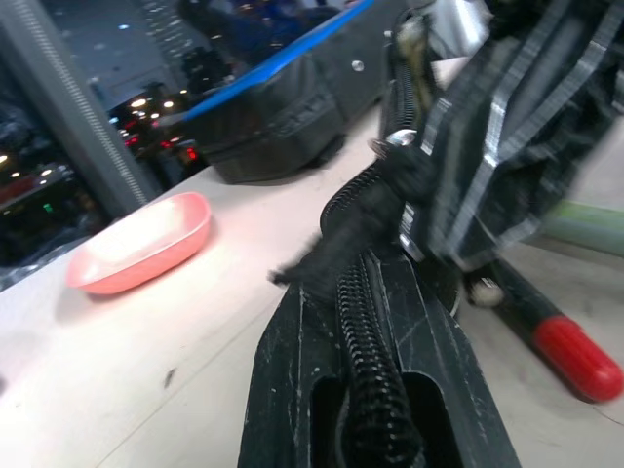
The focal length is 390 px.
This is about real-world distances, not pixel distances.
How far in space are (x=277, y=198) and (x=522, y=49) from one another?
37.4 cm

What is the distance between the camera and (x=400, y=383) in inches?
2.27

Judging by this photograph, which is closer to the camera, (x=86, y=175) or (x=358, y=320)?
(x=358, y=320)

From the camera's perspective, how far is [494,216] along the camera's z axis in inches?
2.70

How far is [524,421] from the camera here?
0.475ft

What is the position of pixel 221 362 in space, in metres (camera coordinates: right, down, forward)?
(-0.055, 0.075, 0.237)

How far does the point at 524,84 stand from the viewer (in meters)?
0.07

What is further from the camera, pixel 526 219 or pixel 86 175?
pixel 86 175

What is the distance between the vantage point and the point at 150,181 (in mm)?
836

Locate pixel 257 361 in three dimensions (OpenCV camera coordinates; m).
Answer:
(-0.009, 0.021, 0.066)

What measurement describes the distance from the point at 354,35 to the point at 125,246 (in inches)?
14.45

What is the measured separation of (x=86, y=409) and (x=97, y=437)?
0.03 metres

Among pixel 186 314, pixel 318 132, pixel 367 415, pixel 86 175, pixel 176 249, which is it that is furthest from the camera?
pixel 86 175

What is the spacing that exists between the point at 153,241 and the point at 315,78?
0.26 meters

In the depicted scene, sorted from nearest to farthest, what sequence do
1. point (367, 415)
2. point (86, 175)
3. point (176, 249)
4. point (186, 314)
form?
point (367, 415) < point (186, 314) < point (176, 249) < point (86, 175)

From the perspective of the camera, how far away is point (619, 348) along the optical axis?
155 mm

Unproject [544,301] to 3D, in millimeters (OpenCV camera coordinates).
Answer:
(103, 27, 169)

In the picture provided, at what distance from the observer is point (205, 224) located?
0.37 meters

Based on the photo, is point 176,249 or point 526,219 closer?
point 526,219

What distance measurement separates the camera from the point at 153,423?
0.704ft

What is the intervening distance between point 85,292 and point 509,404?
413mm

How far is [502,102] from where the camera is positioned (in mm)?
71
